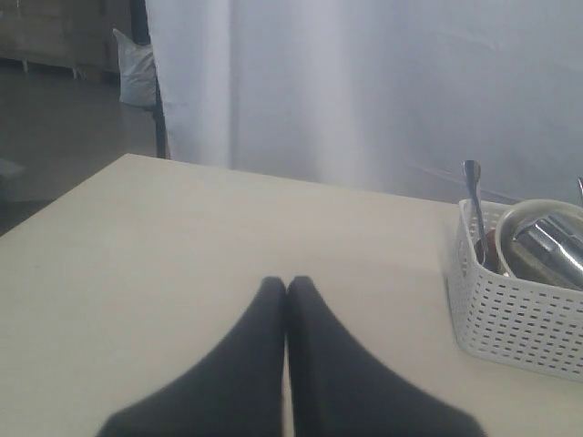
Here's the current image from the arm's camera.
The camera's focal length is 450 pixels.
depth of the point at [225, 255] (cm): 52
which farther the point at [291, 116] or the point at [538, 421]: point at [291, 116]
depth reading for the point at [51, 375] (cm): 35
farther of the point at [26, 105] and the point at [471, 45]: point at [26, 105]
the point at [538, 421] ↔ the point at [471, 45] distance (cm): 71
the point at [91, 113] distance from viewpoint (cm): 294
